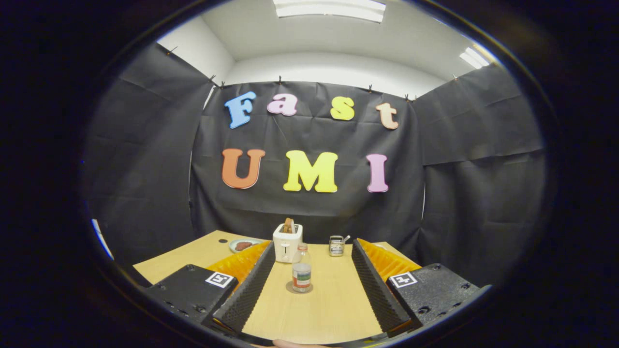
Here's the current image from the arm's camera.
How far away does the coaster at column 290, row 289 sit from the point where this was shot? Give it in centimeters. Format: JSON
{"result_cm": 41.6}
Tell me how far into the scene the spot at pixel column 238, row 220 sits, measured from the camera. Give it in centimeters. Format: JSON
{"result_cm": 95.5}
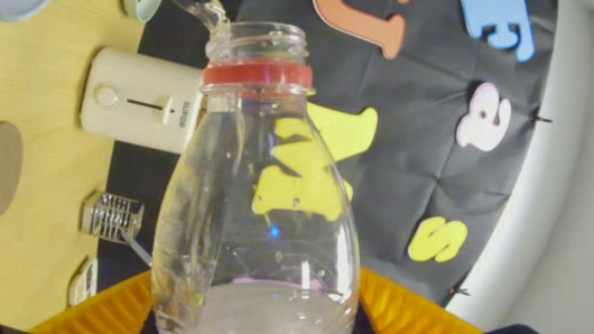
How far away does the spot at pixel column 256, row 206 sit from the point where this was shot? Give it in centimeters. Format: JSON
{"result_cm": 9.0}
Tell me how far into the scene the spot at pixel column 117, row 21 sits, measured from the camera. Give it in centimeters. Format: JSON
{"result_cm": 46.9}
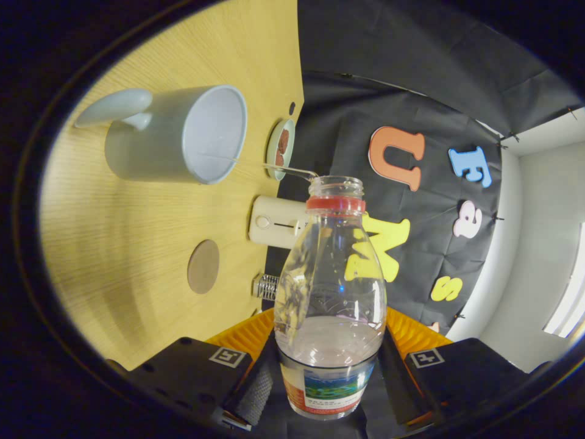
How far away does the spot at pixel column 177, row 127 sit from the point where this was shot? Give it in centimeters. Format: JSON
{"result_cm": 8.0}
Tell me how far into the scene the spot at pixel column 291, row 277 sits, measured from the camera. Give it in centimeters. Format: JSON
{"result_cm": 9.4}
